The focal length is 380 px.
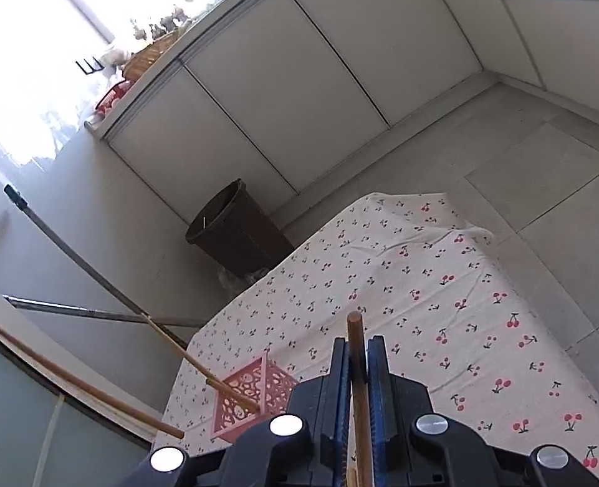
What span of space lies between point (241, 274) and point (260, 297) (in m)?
0.583

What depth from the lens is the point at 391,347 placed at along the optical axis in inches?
15.67

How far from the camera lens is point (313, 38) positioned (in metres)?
1.088

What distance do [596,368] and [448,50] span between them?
1.084m

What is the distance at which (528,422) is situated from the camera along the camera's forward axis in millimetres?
237

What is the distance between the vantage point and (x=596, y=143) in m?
0.679

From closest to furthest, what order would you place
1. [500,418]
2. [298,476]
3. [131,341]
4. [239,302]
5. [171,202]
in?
[298,476] → [500,418] → [239,302] → [131,341] → [171,202]

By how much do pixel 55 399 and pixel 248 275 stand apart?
0.749 meters

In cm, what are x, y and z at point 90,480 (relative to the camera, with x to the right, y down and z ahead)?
(-36.3, 37.5, 47.3)

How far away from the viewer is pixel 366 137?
1.278m

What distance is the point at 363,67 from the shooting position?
1.141 m

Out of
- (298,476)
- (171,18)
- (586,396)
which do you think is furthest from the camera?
(171,18)

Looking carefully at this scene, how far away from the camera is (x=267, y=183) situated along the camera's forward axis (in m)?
1.355

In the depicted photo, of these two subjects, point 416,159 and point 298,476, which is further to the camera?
point 416,159

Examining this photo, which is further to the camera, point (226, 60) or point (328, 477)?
point (226, 60)

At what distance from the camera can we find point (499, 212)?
775mm

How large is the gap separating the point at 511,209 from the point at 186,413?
30.51 inches

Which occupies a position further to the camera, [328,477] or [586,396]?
[586,396]

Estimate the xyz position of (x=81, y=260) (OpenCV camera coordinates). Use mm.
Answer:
(-504, 35, 779)

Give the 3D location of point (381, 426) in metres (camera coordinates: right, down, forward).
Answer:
(0.016, 0.039, 0.074)

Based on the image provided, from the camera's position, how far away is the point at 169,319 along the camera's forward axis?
2.743 feet

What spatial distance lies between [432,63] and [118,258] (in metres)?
1.154

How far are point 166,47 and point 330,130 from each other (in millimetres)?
674
